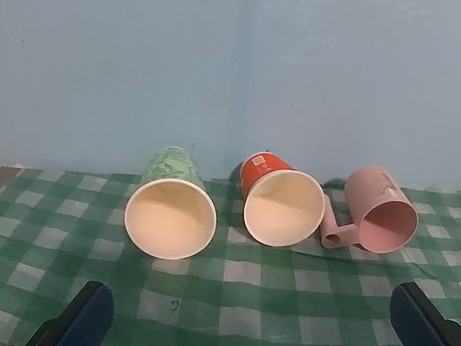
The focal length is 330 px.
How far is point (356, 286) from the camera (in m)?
0.317
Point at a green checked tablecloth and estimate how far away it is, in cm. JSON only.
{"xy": [253, 336], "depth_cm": 25.4}
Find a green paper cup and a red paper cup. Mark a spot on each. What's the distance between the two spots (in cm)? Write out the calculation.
Green paper cup: pixel (171, 211), depth ≈ 36.1 cm
Red paper cup: pixel (282, 203), depth ≈ 37.7 cm
Difference in the image plane ≈ 12.4 cm
Depth difference = 37.7 − 36.1 = 1.6 cm
Total distance = √(difference in the image plane² + depth difference²) = √(12.4² + 1.6²) = 12.5 cm
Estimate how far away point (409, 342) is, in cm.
8.9
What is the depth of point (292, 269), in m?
0.331
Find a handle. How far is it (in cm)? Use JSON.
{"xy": [341, 235], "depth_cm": 35.6}
